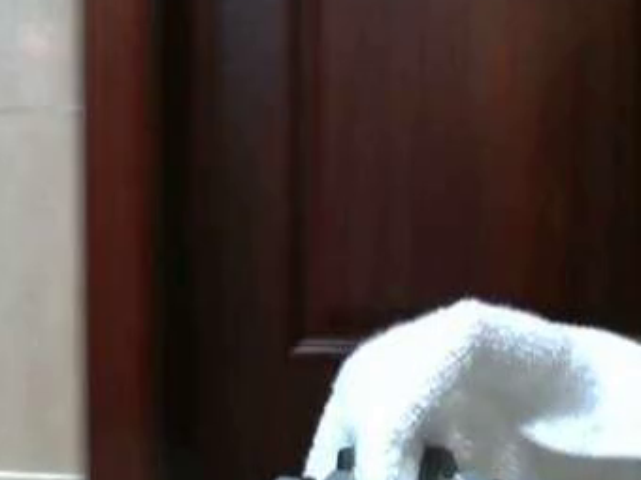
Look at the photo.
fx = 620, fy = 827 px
Estimate how far the spot at pixel (x=83, y=80) lies from the spot at pixel (x=553, y=224) in the physical scene. (Unit: centimetres) 52.8
Work out how far the spot at pixel (x=327, y=112) is from the camera's viewpoint. (Unit: centimetres) 73.8
Check whether the distance from the camera to the spot at pixel (x=553, y=224) exceeds 170 cm. nope
